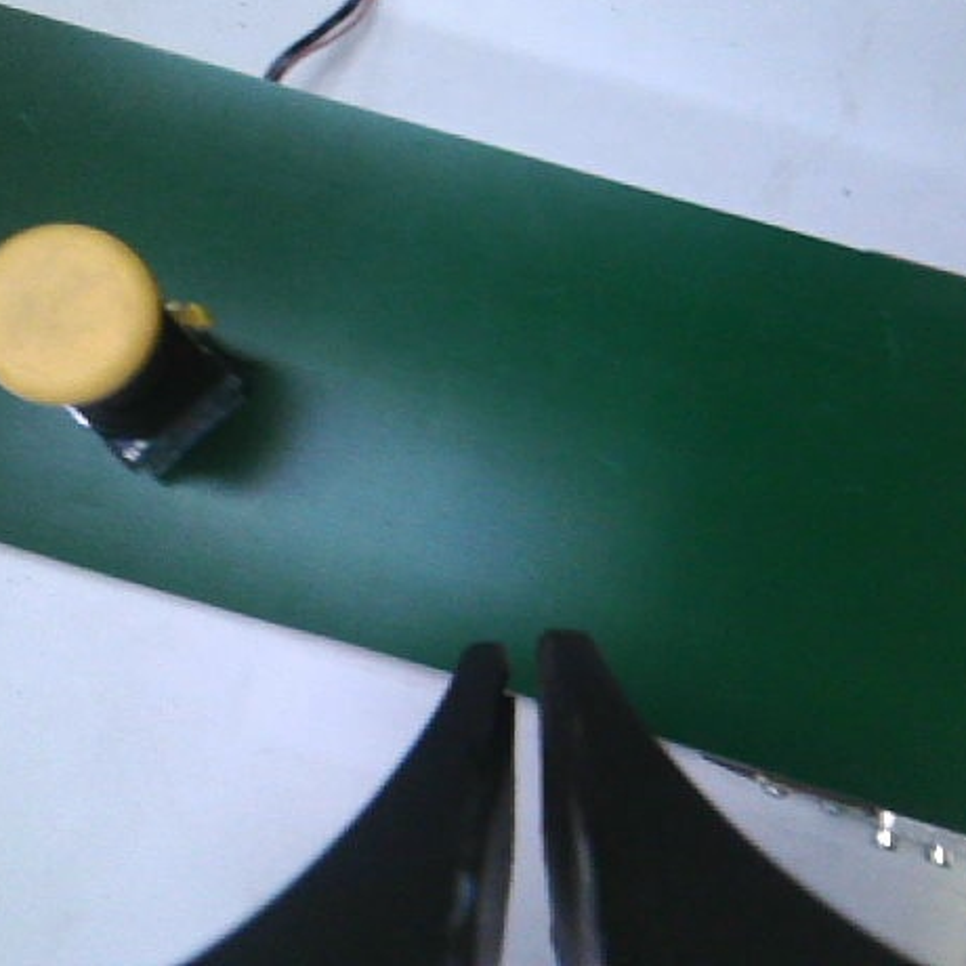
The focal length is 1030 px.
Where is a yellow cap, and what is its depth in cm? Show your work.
Position in the image: (61, 313)
Endpoints: (63, 223), (63, 404)
Span in the image = 404 − 223 = 181 px
Physical span ≈ 3.7 cm
Distance from the camera = focal length × physical span / span in the image = 1030 × 3.7 / 181 = 21.1 cm
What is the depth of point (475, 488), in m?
0.284
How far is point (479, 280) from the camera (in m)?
0.296
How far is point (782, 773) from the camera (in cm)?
27.3
